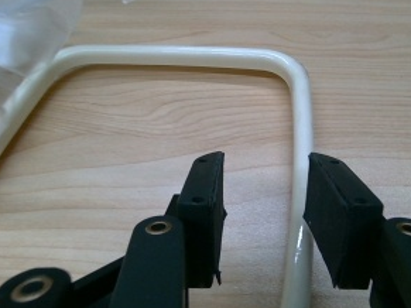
lens-to-point (318, 82) distance: 17.5 cm
the cream loop handle @ (153, 58) distance from viewpoint: 19.8 cm
camera-to-point (372, 10) distance: 20.9 cm
depth to point (317, 297): 11.2 cm
distance from camera to point (260, 305): 11.4 cm
point (6, 114) camera distance: 18.2 cm
point (321, 238) depth from viewpoint: 8.2 cm
